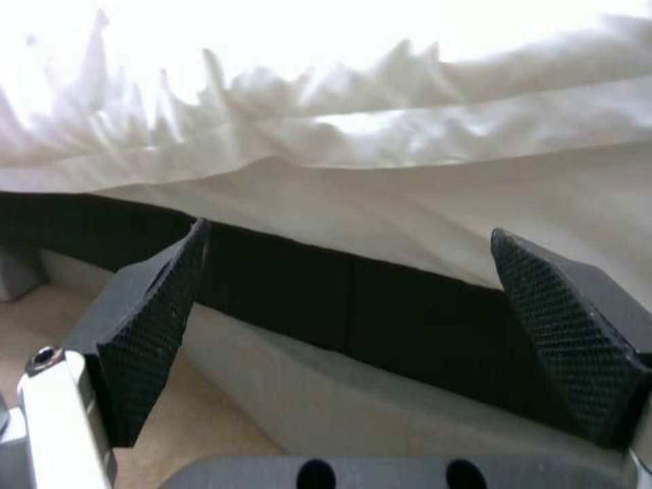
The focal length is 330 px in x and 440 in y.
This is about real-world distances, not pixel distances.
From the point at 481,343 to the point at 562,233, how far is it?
14.3cm

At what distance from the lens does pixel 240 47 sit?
0.334m

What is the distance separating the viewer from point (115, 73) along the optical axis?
40.8 centimetres

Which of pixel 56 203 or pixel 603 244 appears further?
pixel 56 203

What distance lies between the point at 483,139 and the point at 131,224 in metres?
0.534

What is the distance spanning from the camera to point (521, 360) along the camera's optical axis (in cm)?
40.8

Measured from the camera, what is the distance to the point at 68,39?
1.393 feet

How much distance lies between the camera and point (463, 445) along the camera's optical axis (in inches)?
17.34

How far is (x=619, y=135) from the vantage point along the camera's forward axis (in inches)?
10.87

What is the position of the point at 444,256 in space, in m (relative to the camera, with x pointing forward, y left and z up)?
(0.378, -0.132, -0.007)

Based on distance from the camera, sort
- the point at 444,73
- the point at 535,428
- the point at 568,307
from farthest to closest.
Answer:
the point at 535,428 → the point at 444,73 → the point at 568,307

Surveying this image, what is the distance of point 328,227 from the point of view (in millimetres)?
404

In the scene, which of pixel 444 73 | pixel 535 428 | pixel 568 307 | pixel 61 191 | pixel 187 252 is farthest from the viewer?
pixel 61 191

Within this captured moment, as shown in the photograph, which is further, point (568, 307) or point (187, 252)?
point (187, 252)

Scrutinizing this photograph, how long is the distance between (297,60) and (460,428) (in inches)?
15.34

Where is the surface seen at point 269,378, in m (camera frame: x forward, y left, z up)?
(0.542, 0.095, -0.159)

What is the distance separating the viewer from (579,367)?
0.084m

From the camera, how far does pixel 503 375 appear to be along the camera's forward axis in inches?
16.56

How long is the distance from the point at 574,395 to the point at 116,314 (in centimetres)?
11.7

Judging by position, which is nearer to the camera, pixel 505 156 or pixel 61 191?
pixel 505 156

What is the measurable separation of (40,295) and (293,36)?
90.8cm

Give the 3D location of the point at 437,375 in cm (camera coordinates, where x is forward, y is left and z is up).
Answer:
(44.8, -14.7, -12.8)

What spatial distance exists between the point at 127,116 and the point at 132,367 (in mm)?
413
